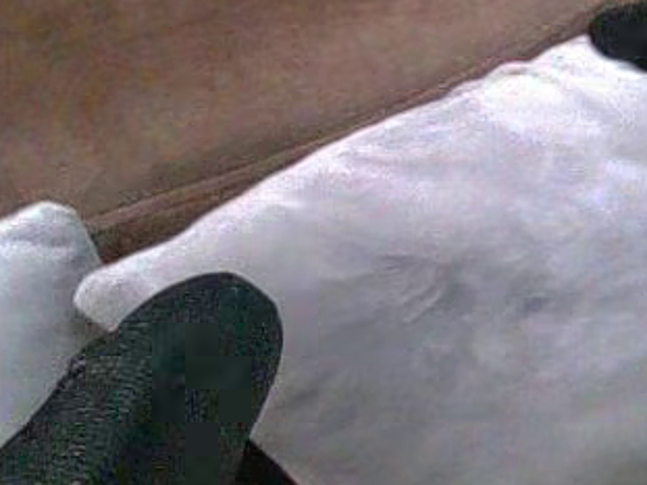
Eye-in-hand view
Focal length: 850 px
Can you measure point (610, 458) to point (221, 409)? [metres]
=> 0.320 m
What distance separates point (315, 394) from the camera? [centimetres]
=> 31.9 cm
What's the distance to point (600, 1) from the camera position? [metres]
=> 0.417 m
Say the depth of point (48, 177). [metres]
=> 0.377 m
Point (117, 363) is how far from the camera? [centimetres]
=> 7.8 cm
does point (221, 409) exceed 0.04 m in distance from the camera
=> yes
